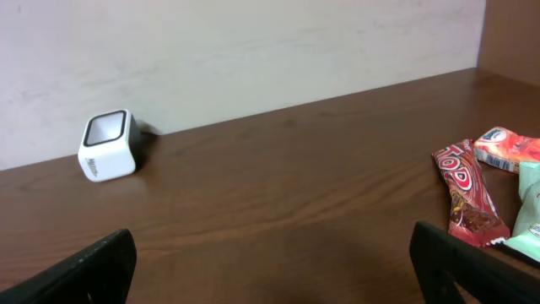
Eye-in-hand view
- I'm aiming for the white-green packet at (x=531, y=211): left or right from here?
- Right
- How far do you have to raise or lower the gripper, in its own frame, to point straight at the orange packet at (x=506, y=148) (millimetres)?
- Down by 63 mm
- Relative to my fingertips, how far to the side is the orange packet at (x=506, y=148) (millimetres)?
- Right by 290 mm
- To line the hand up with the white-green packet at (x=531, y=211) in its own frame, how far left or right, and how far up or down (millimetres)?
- Right by 233 mm, then down by 77 mm
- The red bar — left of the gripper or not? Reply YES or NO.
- NO
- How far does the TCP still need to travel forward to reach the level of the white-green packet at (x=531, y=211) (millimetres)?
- 126 mm
